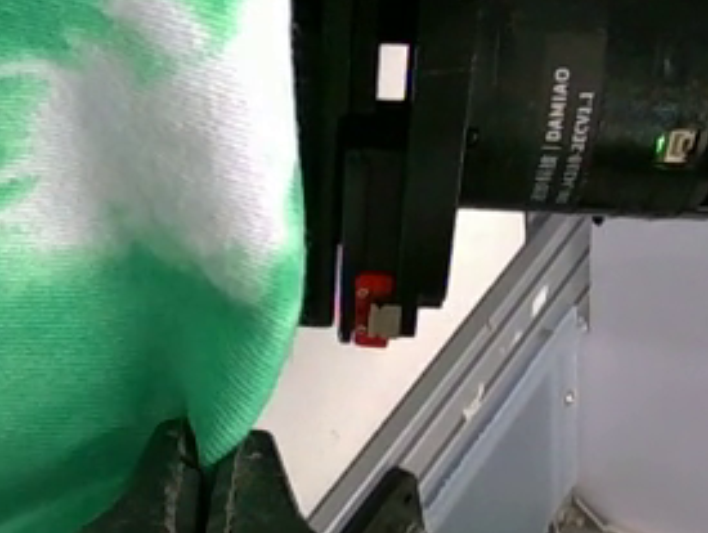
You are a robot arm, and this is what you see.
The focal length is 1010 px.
The spot at [536, 24] to the spot at [680, 493], how far?
A: 56.3 cm
B: 30.0 cm
=> A
Which object has the greater depth, the spot at [680, 493] or the spot at [24, 202]?
A: the spot at [24, 202]
B: the spot at [680, 493]
=> B
Using depth, how far is the spot at [168, 81] from the spot at [289, 220]?
A: 2.2 cm
B: 4.6 cm
C: 0.5 cm
D: 1.0 cm
=> A
Can you estimate how far the spot at [24, 202] is from the spot at [464, 338]?
A: 39.4 cm
B: 78.0 cm
=> A
For the spot at [168, 81] and the spot at [536, 24], whose distance to the camera is larger?
A: the spot at [536, 24]
B: the spot at [168, 81]
=> A
Please tell me the depth of the spot at [289, 220] as seen from the camera.
A: 12.4 cm
B: 105.3 cm
C: 51.5 cm
D: 25.2 cm
=> A
